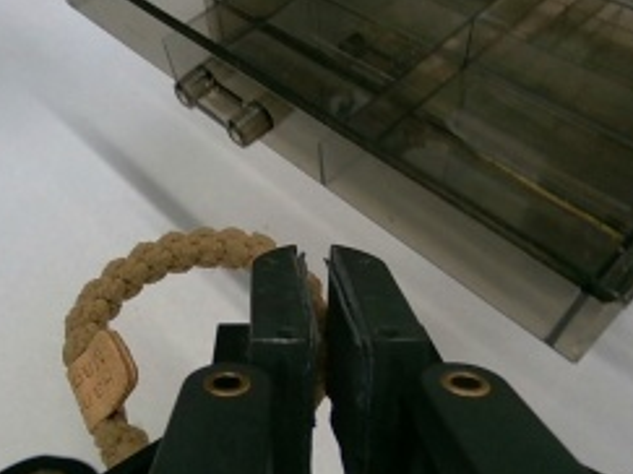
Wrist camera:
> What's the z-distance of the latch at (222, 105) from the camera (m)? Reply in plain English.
The camera sees the latch at (222, 105) at a depth of 0.165 meters.
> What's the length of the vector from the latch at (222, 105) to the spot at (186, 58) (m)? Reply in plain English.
The straight-line distance between the latch at (222, 105) and the spot at (186, 58) is 0.025 meters.
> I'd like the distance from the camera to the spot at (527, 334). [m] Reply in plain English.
The estimated depth of the spot at (527, 334) from the camera is 0.212 meters.
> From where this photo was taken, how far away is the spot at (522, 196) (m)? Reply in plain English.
Judging by eye, the spot at (522, 196) is 0.204 meters from the camera.
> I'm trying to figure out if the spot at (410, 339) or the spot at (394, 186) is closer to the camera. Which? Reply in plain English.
Of the spot at (410, 339) and the spot at (394, 186), the lower depth value goes to the spot at (410, 339).
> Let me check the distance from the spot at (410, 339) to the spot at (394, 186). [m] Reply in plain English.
Measured point to point, the spot at (410, 339) and the spot at (394, 186) are 0.068 meters apart.
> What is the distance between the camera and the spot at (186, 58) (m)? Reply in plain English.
From the viewpoint of this photo, the spot at (186, 58) is 0.176 meters away.
